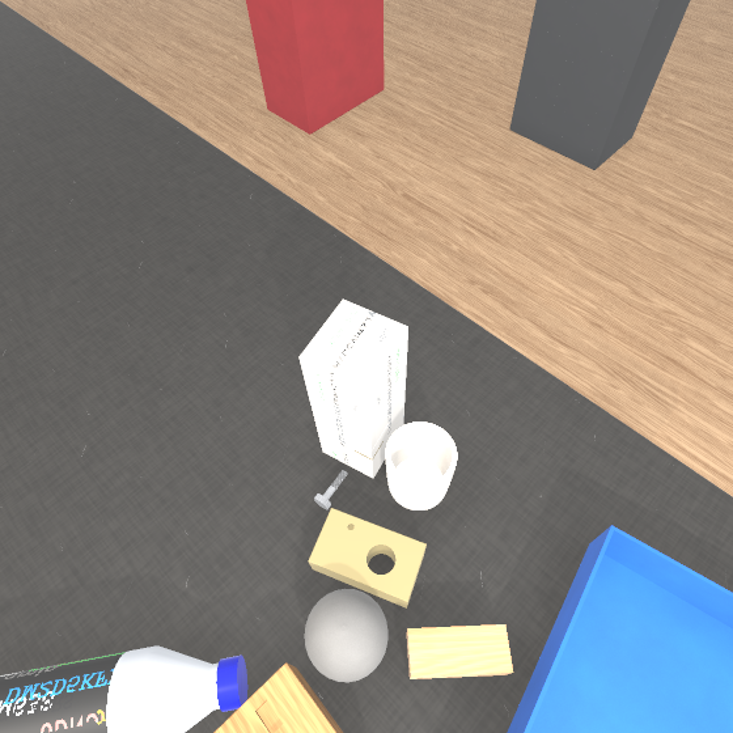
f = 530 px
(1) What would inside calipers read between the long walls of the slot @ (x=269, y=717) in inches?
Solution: 0.4 inches.
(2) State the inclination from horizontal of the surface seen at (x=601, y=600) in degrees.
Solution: 0 degrees.
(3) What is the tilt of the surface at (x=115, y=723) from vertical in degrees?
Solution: 68 degrees.
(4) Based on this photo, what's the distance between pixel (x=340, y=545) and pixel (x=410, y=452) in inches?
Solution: 3.9 inches.
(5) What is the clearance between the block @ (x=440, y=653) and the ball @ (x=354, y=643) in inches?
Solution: 0.5 inches.
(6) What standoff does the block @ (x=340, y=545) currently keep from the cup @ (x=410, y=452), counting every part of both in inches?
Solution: 1.1 inches.
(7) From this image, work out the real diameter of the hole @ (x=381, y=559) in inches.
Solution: 0.8 inches.
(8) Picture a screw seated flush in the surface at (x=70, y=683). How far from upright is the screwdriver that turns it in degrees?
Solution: 29 degrees.
